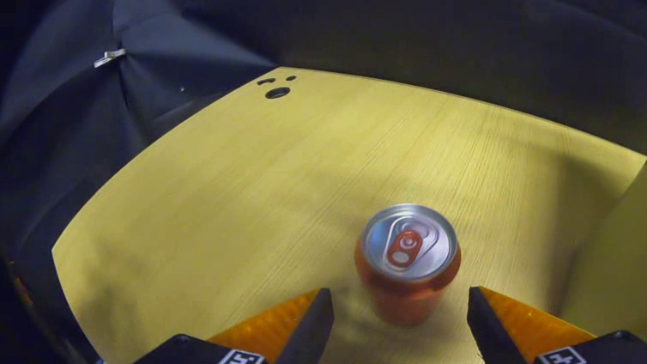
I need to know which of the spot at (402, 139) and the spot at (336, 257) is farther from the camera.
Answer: the spot at (402, 139)
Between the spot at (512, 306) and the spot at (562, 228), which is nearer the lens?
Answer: the spot at (512, 306)
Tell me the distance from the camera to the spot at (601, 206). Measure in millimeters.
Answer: roughly 208mm
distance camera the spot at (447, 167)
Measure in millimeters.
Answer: roughly 315mm
